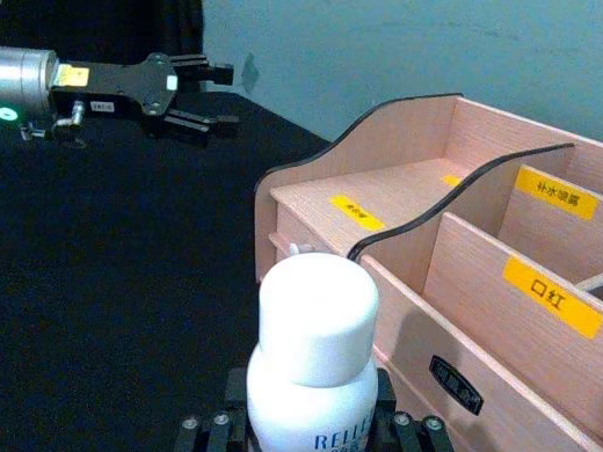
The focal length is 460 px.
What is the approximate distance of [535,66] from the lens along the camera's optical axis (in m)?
0.41

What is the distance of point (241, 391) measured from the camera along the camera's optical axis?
143mm

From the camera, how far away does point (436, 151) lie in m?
0.40

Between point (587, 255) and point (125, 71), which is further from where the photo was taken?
point (125, 71)

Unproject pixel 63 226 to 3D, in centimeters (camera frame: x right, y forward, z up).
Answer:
(-22.8, 42.8, -0.1)

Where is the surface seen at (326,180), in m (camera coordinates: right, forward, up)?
(0.019, 0.353, 0.035)

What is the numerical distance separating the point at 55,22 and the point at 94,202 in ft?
1.73

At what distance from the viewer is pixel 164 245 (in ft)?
1.35

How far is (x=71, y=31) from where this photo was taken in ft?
2.73

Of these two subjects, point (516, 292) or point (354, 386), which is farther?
point (516, 292)

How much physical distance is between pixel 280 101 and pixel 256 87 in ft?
0.27

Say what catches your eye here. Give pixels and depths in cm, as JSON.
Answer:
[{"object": "rounded cap", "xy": [313, 323], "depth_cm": 11.5}]

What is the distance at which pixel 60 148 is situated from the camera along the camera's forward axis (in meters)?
0.60

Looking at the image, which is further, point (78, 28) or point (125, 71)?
point (78, 28)

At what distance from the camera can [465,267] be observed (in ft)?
0.85

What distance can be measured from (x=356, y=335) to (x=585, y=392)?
0.511ft

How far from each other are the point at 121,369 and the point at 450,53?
0.42 m

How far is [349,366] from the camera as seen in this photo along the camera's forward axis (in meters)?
0.12
